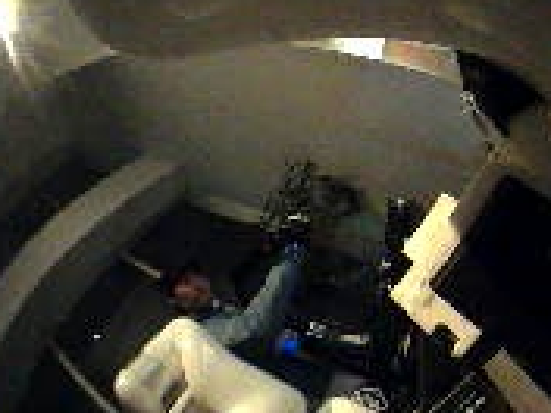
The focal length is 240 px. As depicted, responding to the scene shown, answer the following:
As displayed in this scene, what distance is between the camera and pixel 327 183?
213.3cm

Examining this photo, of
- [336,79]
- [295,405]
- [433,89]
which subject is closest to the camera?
[295,405]

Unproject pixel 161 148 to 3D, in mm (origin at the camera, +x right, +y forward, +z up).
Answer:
(-1582, 3229, 790)

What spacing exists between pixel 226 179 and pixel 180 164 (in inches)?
31.32

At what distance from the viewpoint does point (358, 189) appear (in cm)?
207.1

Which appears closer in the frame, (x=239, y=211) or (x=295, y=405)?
(x=295, y=405)

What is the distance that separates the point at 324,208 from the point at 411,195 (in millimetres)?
838

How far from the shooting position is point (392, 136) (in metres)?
1.691

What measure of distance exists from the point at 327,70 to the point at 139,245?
262.2 centimetres

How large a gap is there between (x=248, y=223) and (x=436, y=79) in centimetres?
246.0

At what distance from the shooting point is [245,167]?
8.620 ft

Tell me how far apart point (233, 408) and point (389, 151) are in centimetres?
193.9

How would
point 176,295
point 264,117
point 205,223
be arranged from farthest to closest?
point 205,223 > point 264,117 > point 176,295

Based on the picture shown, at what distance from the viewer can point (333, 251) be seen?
258.2 centimetres

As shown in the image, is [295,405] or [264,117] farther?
[264,117]

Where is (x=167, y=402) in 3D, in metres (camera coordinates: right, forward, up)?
(-0.190, 0.286, -0.279)

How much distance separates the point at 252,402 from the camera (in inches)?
9.48

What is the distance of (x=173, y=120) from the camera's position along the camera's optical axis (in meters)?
2.856

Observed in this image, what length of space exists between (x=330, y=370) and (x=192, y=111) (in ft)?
9.066

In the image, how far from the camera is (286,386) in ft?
0.898

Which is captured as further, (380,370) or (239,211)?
(239,211)

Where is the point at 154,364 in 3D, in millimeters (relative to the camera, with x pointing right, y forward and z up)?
(-198, 304, -221)

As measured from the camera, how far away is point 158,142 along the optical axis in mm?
3208
